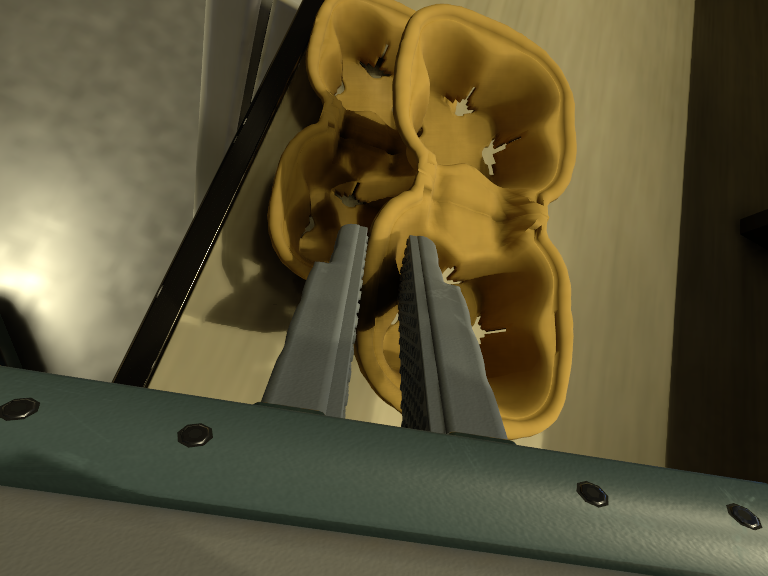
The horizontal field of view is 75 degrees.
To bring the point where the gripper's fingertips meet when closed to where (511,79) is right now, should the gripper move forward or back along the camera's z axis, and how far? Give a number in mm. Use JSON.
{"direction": "forward", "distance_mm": 69}

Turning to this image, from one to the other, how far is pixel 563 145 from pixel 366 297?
0.143m

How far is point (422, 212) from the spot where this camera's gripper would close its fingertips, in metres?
0.029

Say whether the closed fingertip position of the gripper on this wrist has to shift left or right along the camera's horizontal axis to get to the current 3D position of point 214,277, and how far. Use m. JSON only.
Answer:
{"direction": "left", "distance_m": 0.097}

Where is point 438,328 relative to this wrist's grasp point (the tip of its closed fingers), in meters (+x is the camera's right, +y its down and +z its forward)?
(0.015, 0.024, -0.075)

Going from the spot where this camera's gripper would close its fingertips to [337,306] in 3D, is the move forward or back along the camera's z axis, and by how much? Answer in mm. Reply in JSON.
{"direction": "back", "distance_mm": 74}

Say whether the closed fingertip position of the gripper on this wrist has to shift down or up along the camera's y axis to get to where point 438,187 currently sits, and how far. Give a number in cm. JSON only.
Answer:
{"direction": "up", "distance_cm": 3.5}

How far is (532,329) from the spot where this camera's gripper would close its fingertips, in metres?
0.076

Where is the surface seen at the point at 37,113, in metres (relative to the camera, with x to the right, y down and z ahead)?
(-0.771, -0.388, 1.105)

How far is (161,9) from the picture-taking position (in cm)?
128.2

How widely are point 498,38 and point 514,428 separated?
19.9 centimetres

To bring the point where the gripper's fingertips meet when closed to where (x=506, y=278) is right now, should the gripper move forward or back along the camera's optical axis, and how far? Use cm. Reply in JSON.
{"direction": "forward", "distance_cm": 3.9}

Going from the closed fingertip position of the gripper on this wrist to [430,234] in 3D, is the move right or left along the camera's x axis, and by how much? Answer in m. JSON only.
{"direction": "right", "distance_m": 0.022}

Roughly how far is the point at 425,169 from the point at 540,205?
0.201ft

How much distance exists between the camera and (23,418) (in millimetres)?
67

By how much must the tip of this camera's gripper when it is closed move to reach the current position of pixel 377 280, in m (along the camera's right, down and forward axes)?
(-0.002, 0.010, -0.012)

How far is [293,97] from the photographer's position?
1.105ft

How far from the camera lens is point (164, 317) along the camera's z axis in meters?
0.271

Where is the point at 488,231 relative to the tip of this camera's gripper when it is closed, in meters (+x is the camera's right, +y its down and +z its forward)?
(0.051, -0.014, 0.032)

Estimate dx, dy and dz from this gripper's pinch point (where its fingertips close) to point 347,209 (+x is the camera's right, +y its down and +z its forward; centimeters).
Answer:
(-2.4, -3.9, 12.0)
